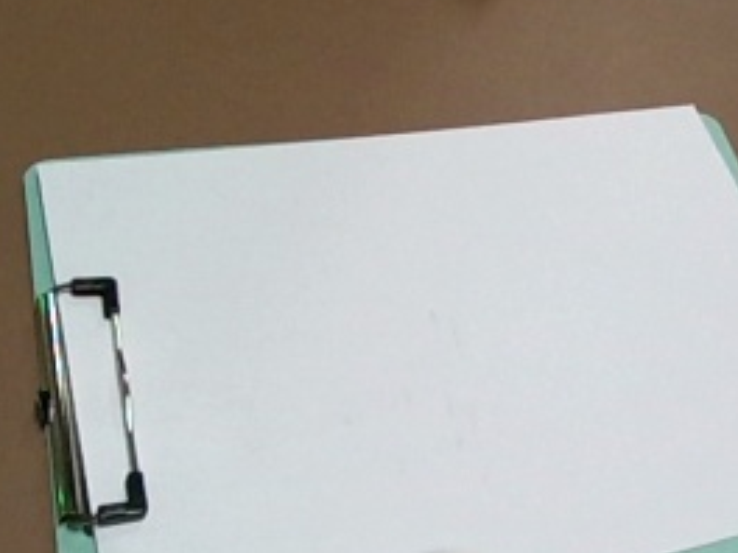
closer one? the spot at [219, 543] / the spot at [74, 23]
Closer: the spot at [219, 543]

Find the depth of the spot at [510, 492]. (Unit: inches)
Roughly 15.1 inches from the viewpoint.

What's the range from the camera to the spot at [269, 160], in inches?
It's roughly 18.1 inches from the lens.

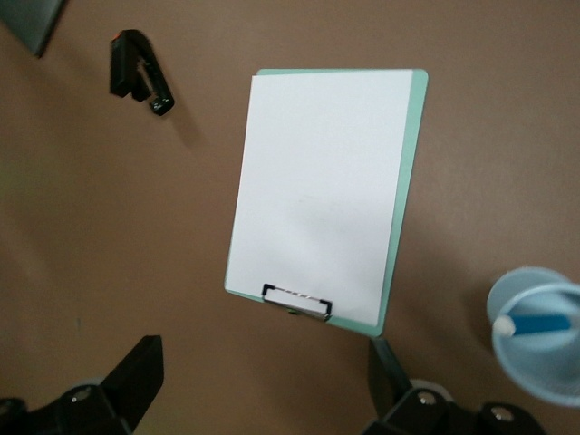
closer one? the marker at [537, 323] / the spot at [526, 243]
Closer: the marker at [537, 323]

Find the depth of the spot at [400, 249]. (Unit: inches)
Roughly 15.6 inches from the viewpoint.

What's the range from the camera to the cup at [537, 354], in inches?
It's roughly 12.9 inches from the lens.

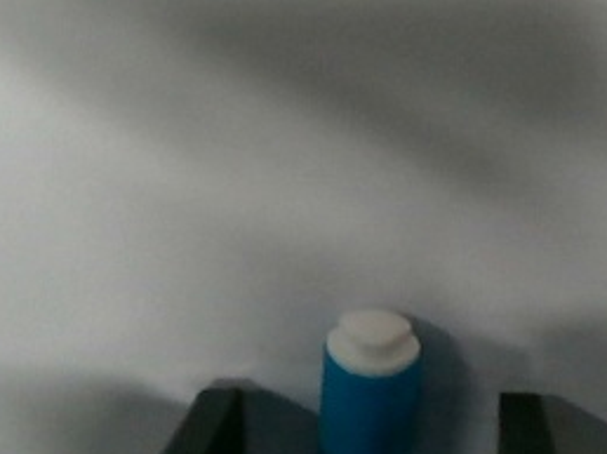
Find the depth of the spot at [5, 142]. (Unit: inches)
Roughly 6.1 inches from the viewpoint.

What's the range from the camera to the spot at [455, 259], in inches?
It's roughly 5.9 inches from the lens.

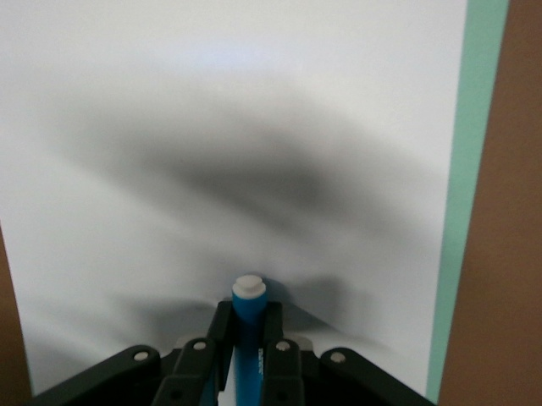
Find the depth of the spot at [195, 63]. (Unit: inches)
Roughly 5.4 inches from the viewpoint.

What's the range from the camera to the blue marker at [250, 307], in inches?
It's roughly 5.8 inches from the lens.

